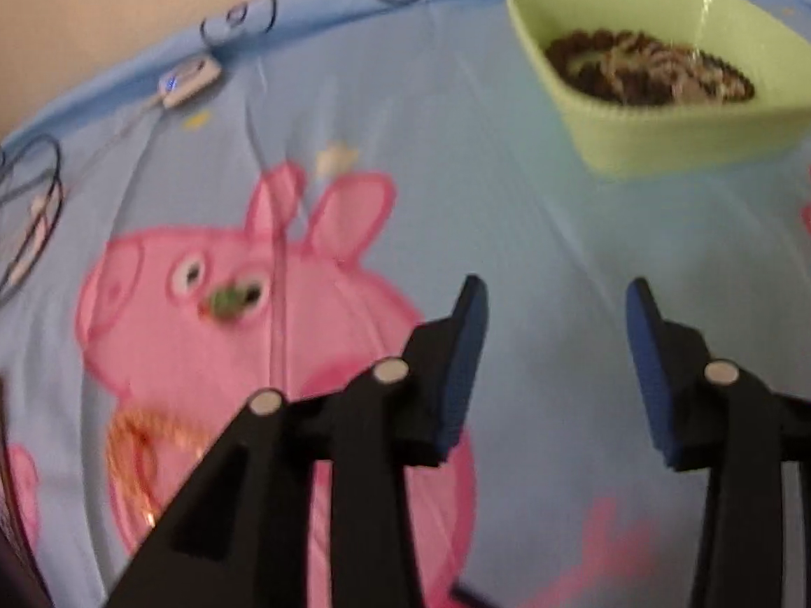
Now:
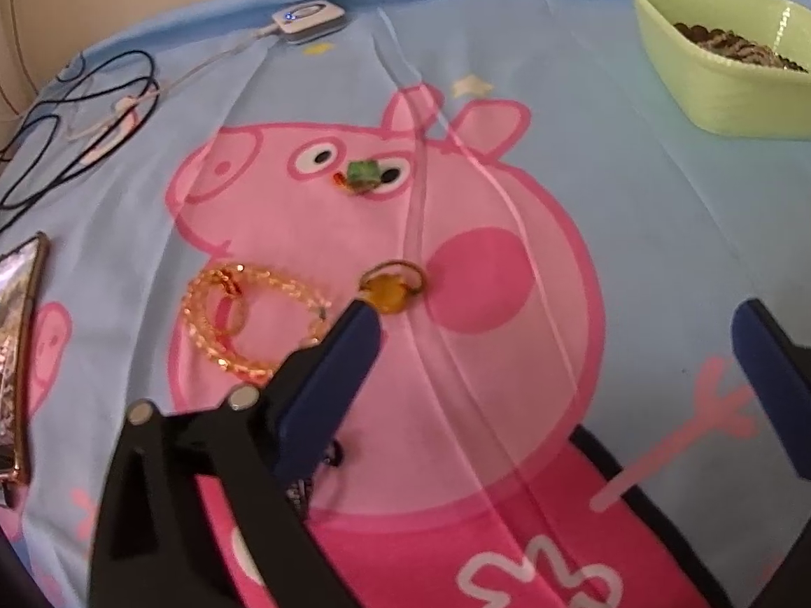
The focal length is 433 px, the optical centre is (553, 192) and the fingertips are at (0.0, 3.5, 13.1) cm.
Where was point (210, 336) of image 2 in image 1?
[134, 487]
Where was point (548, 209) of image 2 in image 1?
[410, 326]
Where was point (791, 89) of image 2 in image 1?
[702, 128]
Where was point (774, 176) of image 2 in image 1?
[690, 231]
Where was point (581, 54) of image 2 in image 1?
[461, 90]
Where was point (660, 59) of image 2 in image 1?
[547, 92]
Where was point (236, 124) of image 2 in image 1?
[123, 234]
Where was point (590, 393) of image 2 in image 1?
[465, 546]
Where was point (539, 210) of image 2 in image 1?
[400, 328]
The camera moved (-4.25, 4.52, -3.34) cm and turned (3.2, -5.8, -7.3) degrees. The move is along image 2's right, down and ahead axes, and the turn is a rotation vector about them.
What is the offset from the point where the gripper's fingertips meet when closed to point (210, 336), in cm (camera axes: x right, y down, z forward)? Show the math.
Match in image 1: (134, 487)
Lens distortion: too large to triangulate
Depth: about 12.0 cm
Right of the camera: about -13.2 cm
Down from the camera: about 5.6 cm
Offset = (right, down, depth) - fingertips = (-13.2, 5.6, 12.0) - (0.0, 3.5, 13.1) = (-13.2, 2.1, -1.1) cm
If I closed now, would that point be between the fingertips? no
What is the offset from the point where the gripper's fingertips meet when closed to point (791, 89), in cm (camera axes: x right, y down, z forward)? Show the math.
Match in image 1: (702, 128)
Lens distortion: too large to triangulate
Depth: about 19.8 cm
Right of the camera: about 12.5 cm
Down from the camera: about -5.4 cm
Offset = (right, down, depth) - fingertips = (12.5, -5.4, 19.8) - (0.0, 3.5, 13.1) = (12.5, -8.9, 6.7) cm
If I closed now, would that point be between the fingertips? no
